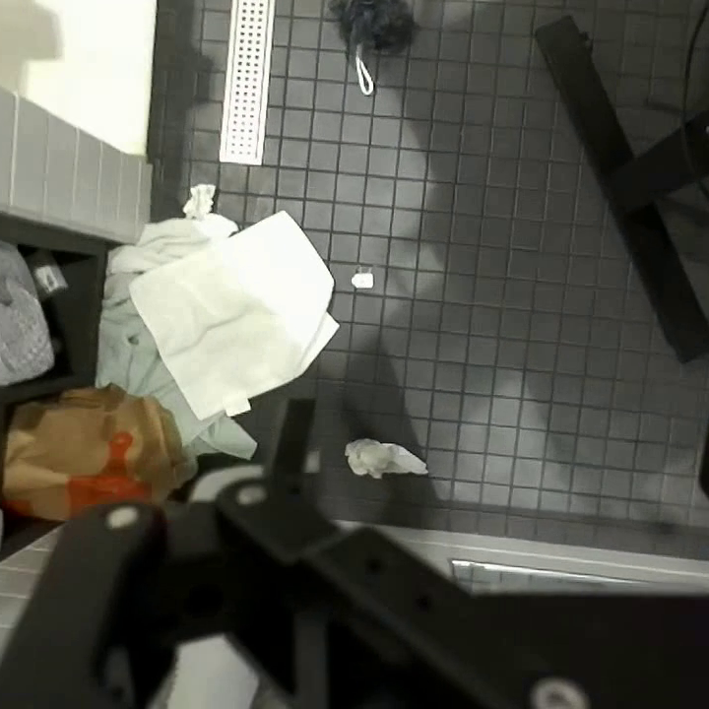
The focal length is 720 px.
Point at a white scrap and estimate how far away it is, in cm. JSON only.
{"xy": [373, 456], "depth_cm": 133.1}
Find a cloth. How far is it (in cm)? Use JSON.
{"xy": [233, 301], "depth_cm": 126.3}
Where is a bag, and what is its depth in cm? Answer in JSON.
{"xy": [93, 454], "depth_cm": 103.3}
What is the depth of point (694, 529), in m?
1.321
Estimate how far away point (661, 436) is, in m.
1.331
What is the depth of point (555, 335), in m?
1.326
